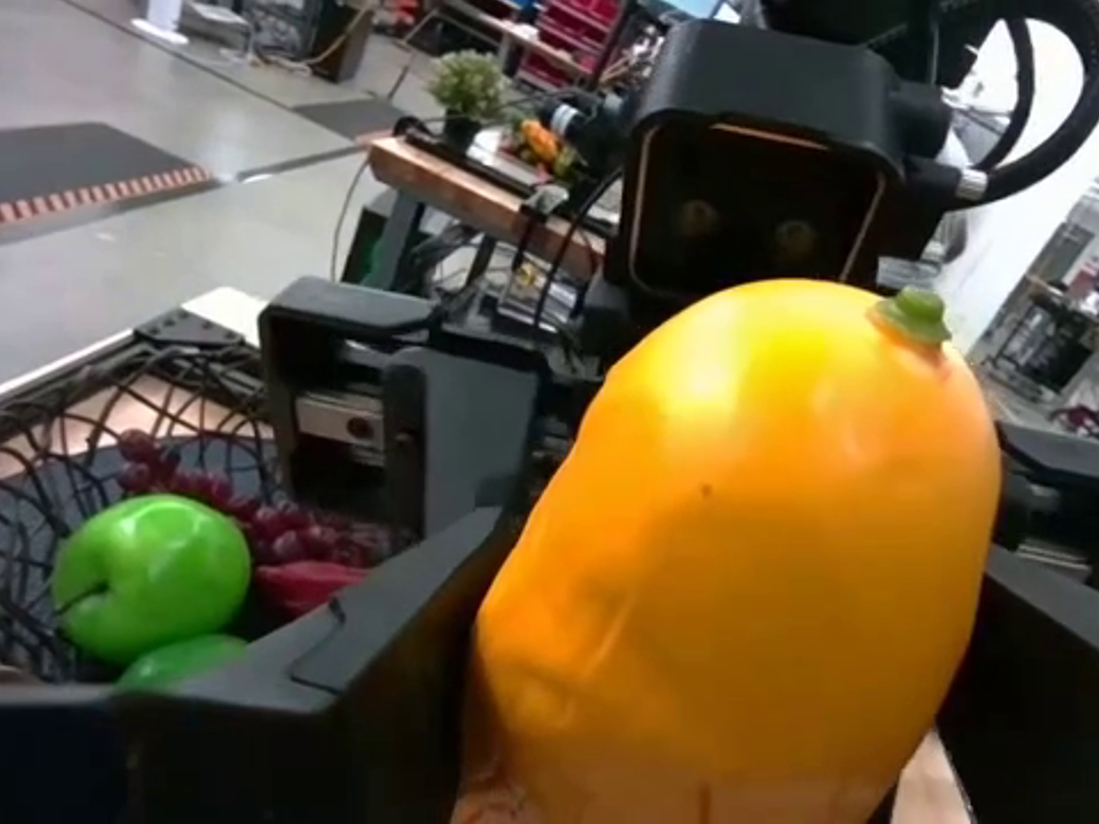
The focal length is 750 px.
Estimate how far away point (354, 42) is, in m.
5.205
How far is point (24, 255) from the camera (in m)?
2.083
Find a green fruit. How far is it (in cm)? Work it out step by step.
Location: (152, 570)
Edges: (124, 501), (173, 642)
Apparent size = √((173 − 124)² + (642 − 501)²) = 149 px
True size ≈ 7.2 cm
Distance from the camera = focal length × true size ÷ apparent size = 750 × 7.2 ÷ 149 = 36.2 cm
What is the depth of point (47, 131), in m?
2.762
